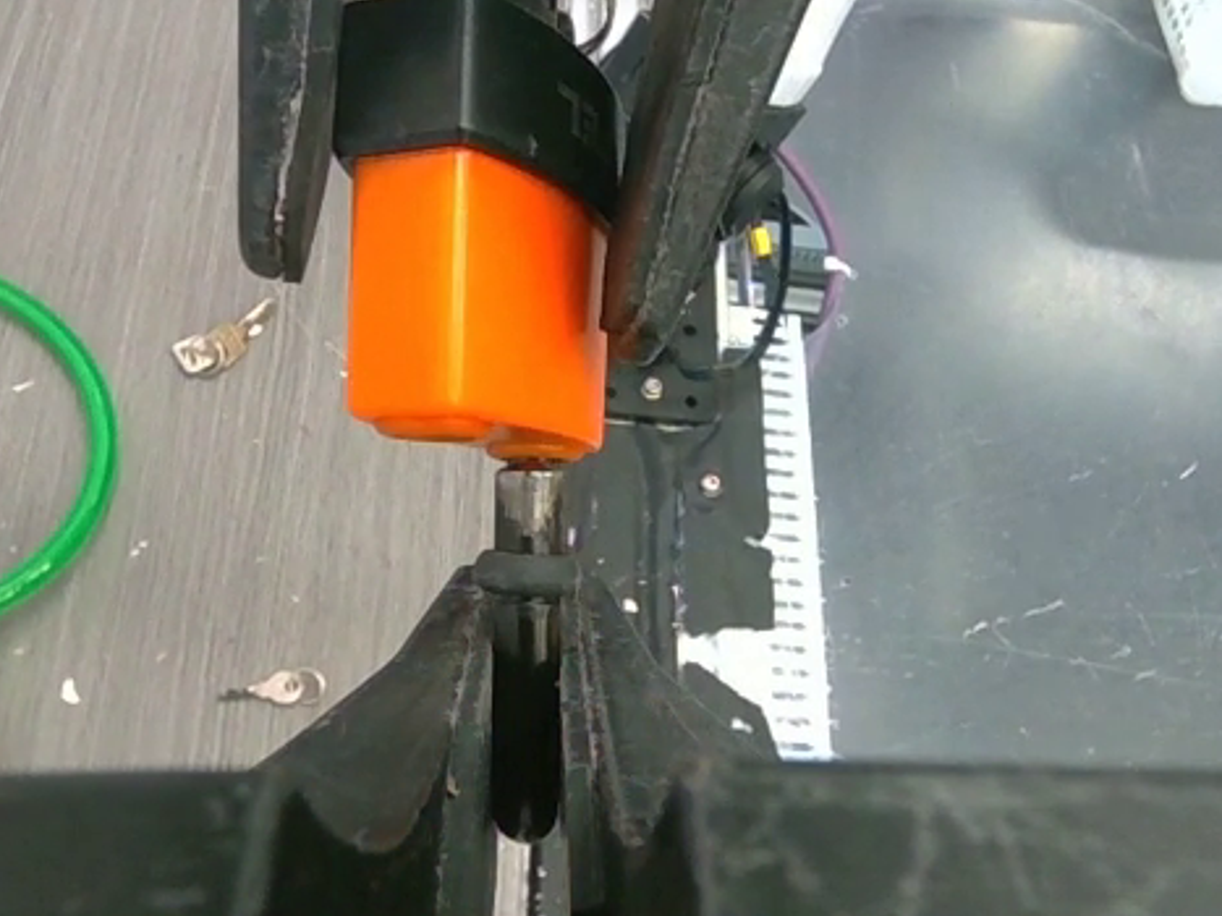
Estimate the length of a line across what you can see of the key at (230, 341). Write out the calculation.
True size ≈ 4.2 cm
Edge pixels: (181, 366), (263, 325)
Size in pixels = √((263 - 181)² + (366 - 325)²) = 92 px
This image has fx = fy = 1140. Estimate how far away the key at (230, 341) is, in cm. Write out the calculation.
Distance = focal length · true size / size in pixels = 1140 · 4.2 / 92 = 52.0 cm
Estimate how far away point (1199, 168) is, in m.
0.688
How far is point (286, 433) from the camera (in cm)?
52.1
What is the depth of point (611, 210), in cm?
12.3
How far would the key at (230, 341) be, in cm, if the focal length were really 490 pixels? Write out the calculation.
Distance = focal length · true size / size in pixels = 490 · 4.2 / 92 = 22.4 cm
